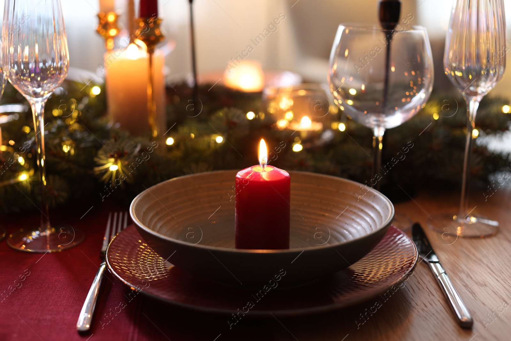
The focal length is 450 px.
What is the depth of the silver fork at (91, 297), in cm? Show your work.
Edges: (120, 212), (85, 332)
True size: about 12.4 cm
Size in the image = sqrt((120 - 85)^2 + (332 - 212)^2) = 125 px
Depth = focal length * true size / size in the image = 450 * 12.4 / 125 = 44.6 cm
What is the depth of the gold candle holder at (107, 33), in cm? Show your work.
Edges: (107, 12), (108, 51)
True size: about 7.5 cm
Size in the image = sqrt((108 - 107)^2 + (51 - 12)^2) = 39 px
Depth = focal length * true size / size in the image = 450 * 7.5 / 39 = 86.5 cm
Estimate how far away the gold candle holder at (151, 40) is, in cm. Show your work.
Edges: (141, 17), (157, 136)
True size: about 19.9 cm
Size in the image = sqrt((157 - 141)^2 + (136 - 17)^2) = 120 px
Depth = focal length * true size / size in the image = 450 * 19.9 / 120 = 74.6 cm
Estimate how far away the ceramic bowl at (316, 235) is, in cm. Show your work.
Edges: (130, 217), (393, 217)
True size: about 29.1 cm
Size in the image = 393 - 130 = 263 px
Depth = focal length * true size / size in the image = 450 * 29.1 / 263 = 49.8 cm
